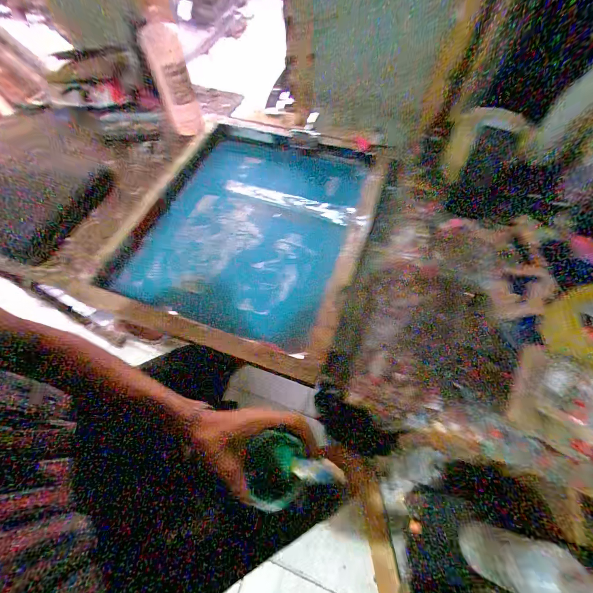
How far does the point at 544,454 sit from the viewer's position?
0.392 metres

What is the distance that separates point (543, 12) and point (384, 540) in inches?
47.92

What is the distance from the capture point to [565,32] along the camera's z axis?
0.533 m

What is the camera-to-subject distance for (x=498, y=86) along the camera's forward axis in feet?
2.066

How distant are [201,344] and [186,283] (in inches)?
5.93

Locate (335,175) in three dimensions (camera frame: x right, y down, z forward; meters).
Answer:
(0.095, -0.291, 0.714)

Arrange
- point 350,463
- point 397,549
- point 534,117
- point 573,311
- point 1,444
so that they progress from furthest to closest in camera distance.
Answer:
1. point 397,549
2. point 534,117
3. point 573,311
4. point 350,463
5. point 1,444

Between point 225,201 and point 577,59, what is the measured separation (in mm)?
737

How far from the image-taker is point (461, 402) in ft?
1.409

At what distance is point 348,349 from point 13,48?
7.556 feet

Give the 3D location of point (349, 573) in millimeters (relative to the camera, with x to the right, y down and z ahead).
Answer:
(148, 771, 824)

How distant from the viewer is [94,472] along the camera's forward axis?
0.336m

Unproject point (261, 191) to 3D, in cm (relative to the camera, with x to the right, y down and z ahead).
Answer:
(-7.7, -23.2, 65.6)

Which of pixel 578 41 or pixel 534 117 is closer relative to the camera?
pixel 578 41

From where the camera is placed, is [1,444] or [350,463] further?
[350,463]

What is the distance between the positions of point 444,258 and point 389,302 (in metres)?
0.163

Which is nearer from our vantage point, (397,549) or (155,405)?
(155,405)

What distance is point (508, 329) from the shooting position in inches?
19.13

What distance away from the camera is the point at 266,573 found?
846 millimetres

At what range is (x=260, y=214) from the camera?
64.3 centimetres

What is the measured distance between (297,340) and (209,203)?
1.256 feet

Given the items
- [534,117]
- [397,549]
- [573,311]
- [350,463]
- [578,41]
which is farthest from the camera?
[397,549]

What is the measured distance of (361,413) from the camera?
0.440 metres
